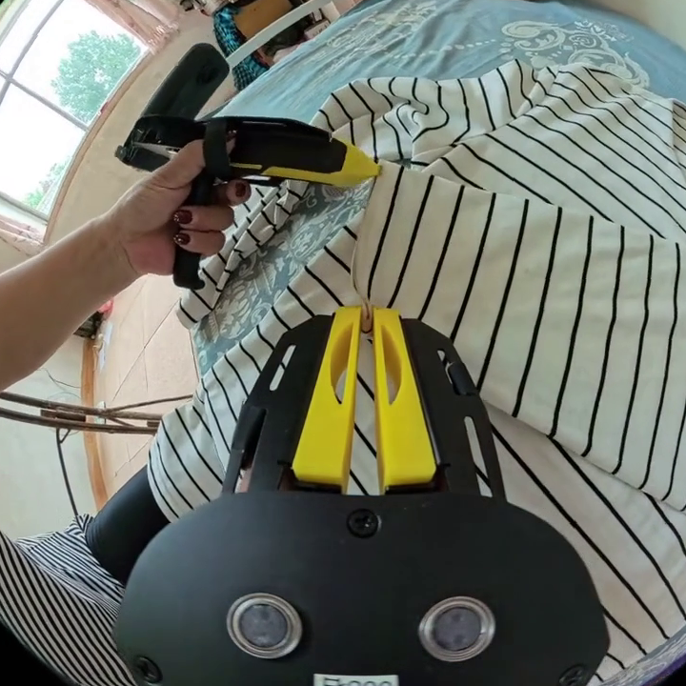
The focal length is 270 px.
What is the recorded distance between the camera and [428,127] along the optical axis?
163 millimetres

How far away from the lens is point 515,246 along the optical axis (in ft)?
0.47

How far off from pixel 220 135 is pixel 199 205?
5.1 cm

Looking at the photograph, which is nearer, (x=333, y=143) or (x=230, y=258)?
(x=333, y=143)

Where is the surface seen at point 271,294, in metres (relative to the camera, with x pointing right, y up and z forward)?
(-0.067, 0.044, 0.242)

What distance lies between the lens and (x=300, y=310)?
21.0 centimetres

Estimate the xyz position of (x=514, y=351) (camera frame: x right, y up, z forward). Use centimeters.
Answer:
(9.9, -0.6, 13.6)

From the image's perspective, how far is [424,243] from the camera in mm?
167

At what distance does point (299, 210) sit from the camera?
0.820ft

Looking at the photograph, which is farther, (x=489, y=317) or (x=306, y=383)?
(x=489, y=317)

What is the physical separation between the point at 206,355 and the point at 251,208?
17.8 centimetres

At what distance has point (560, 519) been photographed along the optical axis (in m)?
0.11

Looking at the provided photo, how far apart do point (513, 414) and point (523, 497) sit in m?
0.05

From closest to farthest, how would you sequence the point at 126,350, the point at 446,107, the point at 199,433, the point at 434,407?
the point at 434,407 < the point at 446,107 < the point at 199,433 < the point at 126,350

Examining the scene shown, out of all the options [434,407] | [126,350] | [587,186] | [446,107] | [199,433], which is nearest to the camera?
[434,407]

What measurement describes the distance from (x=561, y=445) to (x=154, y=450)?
37.8 centimetres

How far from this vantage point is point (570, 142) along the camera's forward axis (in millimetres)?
122

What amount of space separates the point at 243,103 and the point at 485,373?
664 mm

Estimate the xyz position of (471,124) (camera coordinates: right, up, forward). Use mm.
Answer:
(105, 181, 159)

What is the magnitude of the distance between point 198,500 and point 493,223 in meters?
0.35

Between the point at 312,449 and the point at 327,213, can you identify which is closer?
the point at 312,449

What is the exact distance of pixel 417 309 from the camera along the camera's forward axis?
16.7 cm

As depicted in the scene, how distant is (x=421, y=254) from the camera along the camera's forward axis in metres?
0.17
